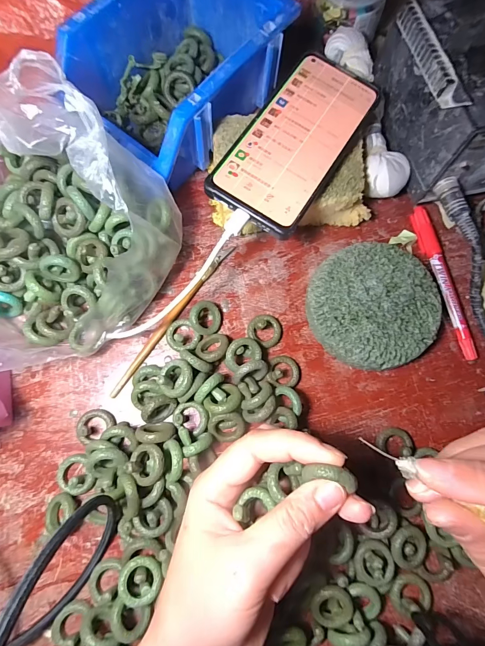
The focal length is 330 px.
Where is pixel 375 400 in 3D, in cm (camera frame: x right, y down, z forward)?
(10.8, 6.2, 26.7)

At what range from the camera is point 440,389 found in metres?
0.271

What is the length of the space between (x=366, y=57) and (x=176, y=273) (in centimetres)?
26.1

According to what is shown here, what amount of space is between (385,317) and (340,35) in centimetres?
25.9

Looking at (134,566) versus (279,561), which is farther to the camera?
(134,566)

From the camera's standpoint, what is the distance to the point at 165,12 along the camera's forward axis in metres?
0.289

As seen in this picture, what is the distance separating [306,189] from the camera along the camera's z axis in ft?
0.812

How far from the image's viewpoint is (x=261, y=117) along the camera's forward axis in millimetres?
259

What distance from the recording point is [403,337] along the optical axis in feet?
0.839

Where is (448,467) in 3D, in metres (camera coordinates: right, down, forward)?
(0.088, 0.062, 0.141)

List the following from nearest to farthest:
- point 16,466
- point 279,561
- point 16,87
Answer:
1. point 279,561
2. point 16,87
3. point 16,466

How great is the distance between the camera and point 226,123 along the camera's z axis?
0.877 ft

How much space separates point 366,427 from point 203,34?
1.268 feet

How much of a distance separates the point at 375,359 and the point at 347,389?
0.113 feet

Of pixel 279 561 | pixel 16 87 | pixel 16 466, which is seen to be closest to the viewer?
pixel 279 561

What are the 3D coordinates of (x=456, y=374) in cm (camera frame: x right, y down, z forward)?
(17.8, 4.3, 27.5)

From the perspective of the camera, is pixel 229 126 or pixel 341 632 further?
pixel 229 126

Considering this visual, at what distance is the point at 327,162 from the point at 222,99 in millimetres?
114

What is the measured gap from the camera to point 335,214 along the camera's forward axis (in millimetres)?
285

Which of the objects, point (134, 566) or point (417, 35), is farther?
point (417, 35)

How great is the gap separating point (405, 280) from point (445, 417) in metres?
0.115

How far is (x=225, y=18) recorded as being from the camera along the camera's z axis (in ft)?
0.983

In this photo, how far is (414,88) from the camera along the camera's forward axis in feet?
0.870
